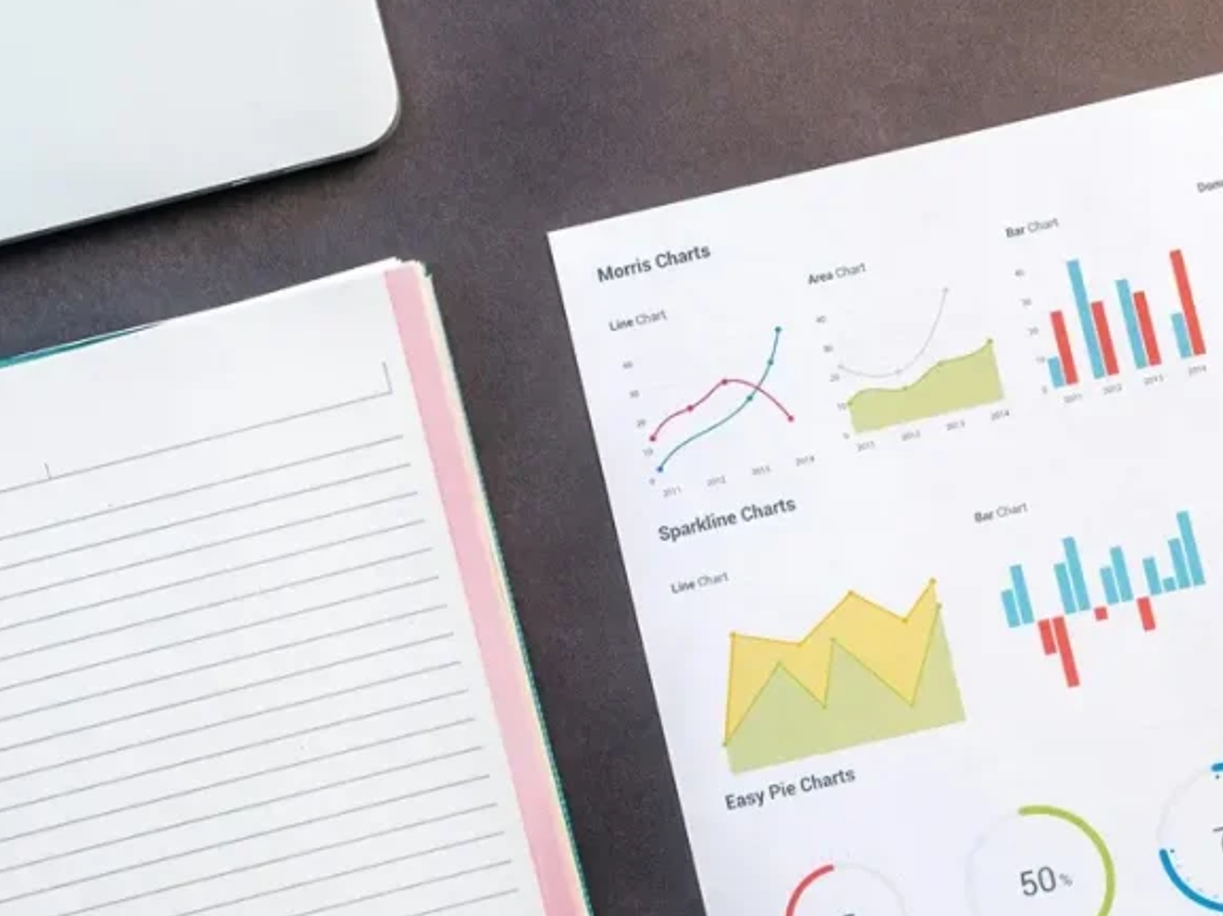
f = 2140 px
Input: Any idea how far pixel (530, 130) is from the yellow area chart at pixel (840, 683)?
Output: Pixel (530, 130) and the yellow area chart at pixel (840, 683) are 0.154 m apart.
Input: How much is the distance from pixel (556, 416) to pixel (183, 535)?
Output: Measured in 3D, the distance from pixel (556, 416) to pixel (183, 535) is 0.094 m.
Input: Could you estimate how far the yellow area chart at pixel (840, 683) is from the camera?
Output: The estimated depth of the yellow area chart at pixel (840, 683) from the camera is 0.520 m.
